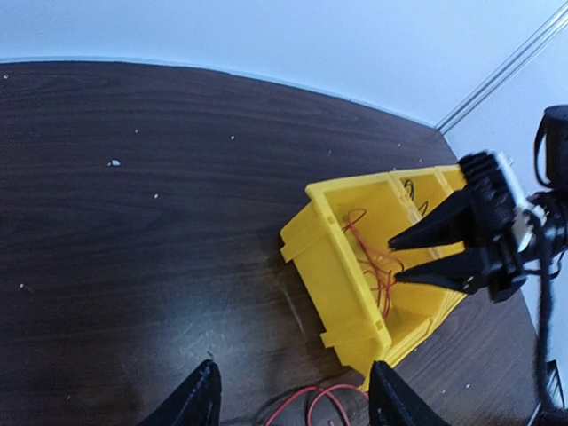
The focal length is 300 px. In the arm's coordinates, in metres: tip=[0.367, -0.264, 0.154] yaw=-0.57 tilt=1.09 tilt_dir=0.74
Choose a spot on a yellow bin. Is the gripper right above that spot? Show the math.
Yellow bin: pixel (326, 253)
Where the gripper would land: (209, 386)
Error right in the picture ≈ 0.071 m
Error up in the picture ≈ 0.107 m
Picture right, in the arm's axes = (cos(yaw), sin(yaw)) = (cos(-0.57), sin(-0.57)) = (0.842, -0.540)
Picture up, in the arm's axes = (-sin(yaw), cos(yaw)) = (0.540, 0.842)
Move = error right × picture right + error up × picture up = 0.071 × (0.842, -0.540) + 0.107 × (0.540, 0.842) = (0.118, 0.052) m
Goal = tip + move = (0.367, -0.264) + (0.118, 0.052) = (0.485, -0.212) m
Length of the move = √(0.118² + 0.052²) = 0.129 m
Lined up (within 0.02 m)? 0.129 ≥ 0.02, so no
